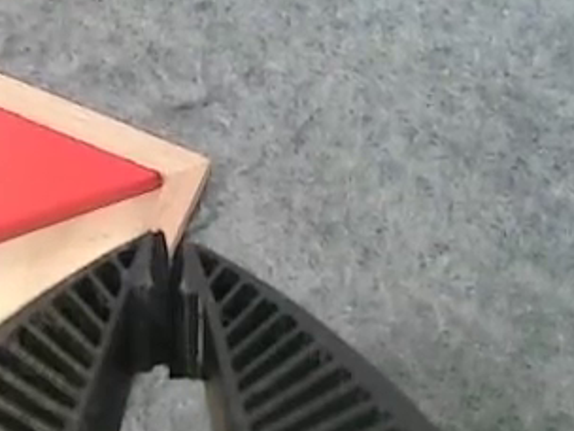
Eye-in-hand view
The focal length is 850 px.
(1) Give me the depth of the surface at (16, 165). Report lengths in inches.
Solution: About 9.1 in from the camera.
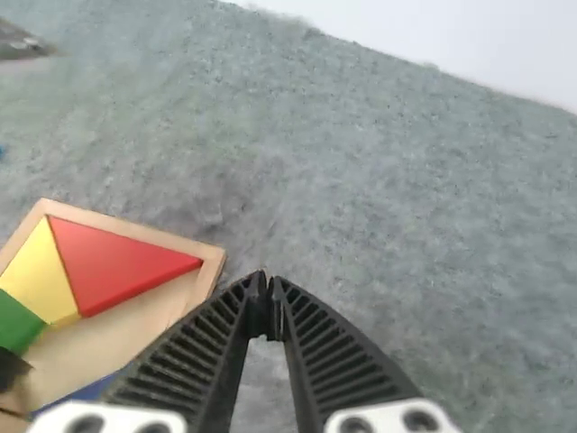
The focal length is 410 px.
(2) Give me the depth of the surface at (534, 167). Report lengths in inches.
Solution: About 12.7 in from the camera.
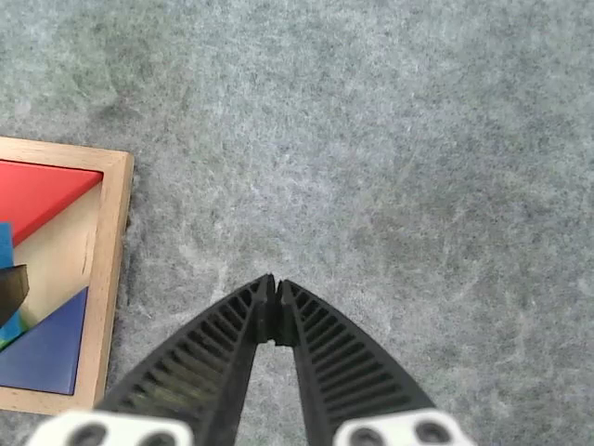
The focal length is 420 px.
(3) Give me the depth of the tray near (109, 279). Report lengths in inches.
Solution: About 7.5 in from the camera.
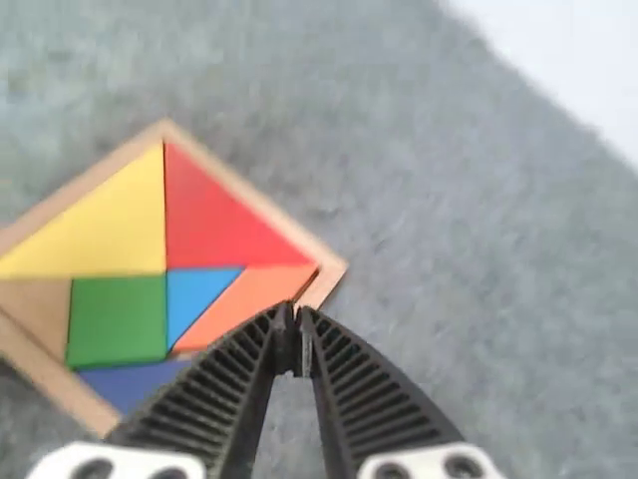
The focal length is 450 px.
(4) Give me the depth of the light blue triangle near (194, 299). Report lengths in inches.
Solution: About 7.7 in from the camera.
